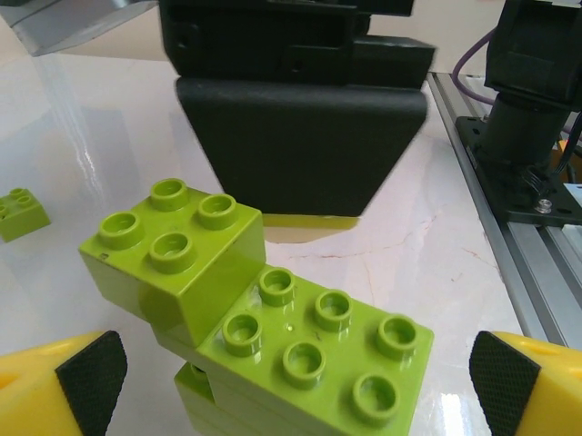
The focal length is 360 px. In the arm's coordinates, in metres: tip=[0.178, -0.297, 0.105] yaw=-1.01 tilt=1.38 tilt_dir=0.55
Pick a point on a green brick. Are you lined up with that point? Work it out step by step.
Green brick: at (209, 420)
Spot straight below the gripper: (297, 350)
Offset right in the picture ≈ -0.026 m
Offset up in the picture ≈ -0.006 m
Picture right, in the arm's axes = (cos(yaw), sin(yaw)) = (cos(-1.01), sin(-1.01)) = (0.532, -0.847)
Picture up, in the arm's axes = (-sin(yaw), cos(yaw)) = (0.847, 0.532)
Move = offset right × picture right + offset up × picture up = -0.026 × (0.532, -0.847) + (-0.006) × (0.847, 0.532) = (-0.019, 0.019) m
New position = tip + move = (0.178, -0.297) + (-0.019, 0.019) = (0.159, -0.278) m
Length of the move = √((-0.019)² + 0.019²) = 0.027 m
Lined up (within 0.02 m)? 0.027 ≥ 0.02, so no
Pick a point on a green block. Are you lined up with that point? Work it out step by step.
Green block: at (23, 215)
Spot straight below the gripper: (297, 350)
Offset right in the picture ≈ -0.198 m
Offset up in the picture ≈ 0.154 m
Picture right, in the arm's axes = (cos(yaw), sin(yaw)) = (cos(-1.01), sin(-1.01)) = (0.532, -0.847)
Picture up, in the arm's axes = (-sin(yaw), cos(yaw)) = (0.847, 0.532)
Move = offset right × picture right + offset up × picture up = -0.198 × (0.532, -0.847) + 0.154 × (0.847, 0.532) = (0.025, 0.250) m
New position = tip + move = (0.178, -0.297) + (0.025, 0.250) = (0.203, -0.047) m
Length of the move = √(0.025² + 0.250²) = 0.251 m
Lined up (within 0.02 m)? 0.251 ≥ 0.02, so no
